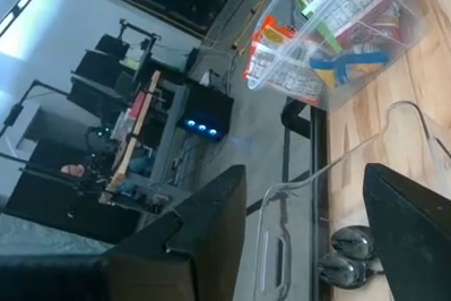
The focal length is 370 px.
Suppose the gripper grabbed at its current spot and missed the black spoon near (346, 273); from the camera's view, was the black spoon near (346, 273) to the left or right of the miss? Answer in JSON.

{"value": "right"}

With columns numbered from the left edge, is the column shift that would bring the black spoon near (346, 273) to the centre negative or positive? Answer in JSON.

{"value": "negative"}

